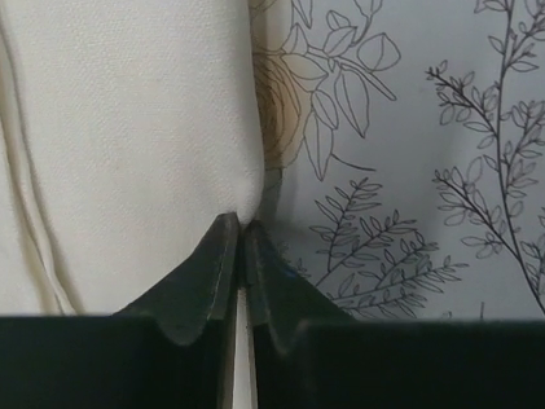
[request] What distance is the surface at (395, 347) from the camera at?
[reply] 1.3 in
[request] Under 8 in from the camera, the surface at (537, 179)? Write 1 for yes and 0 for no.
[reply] 1
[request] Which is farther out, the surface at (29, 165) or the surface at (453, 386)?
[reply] The surface at (29, 165)
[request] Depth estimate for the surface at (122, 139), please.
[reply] 5.7 in
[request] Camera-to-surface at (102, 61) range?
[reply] 5.3 in
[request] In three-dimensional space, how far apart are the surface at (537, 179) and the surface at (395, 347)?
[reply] 4.1 in
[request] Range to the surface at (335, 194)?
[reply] 5.5 in
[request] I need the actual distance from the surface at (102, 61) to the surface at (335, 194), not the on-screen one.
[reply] 2.9 in
